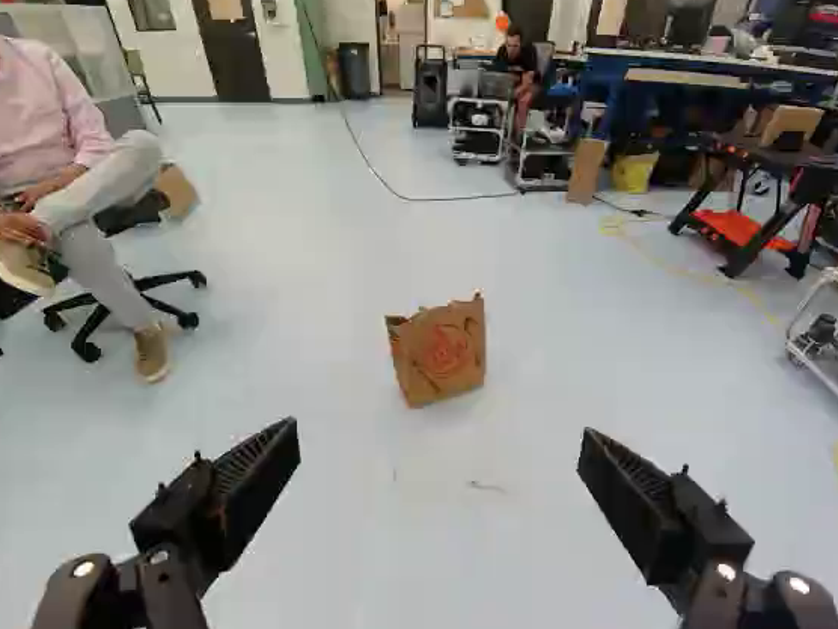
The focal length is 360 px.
If I'm looking through this camera, how far away is the grocery bag in m? Number only.
Answer: 1.24
Wider than 0.81 meters? I mean the grocery bag.
Answer: no
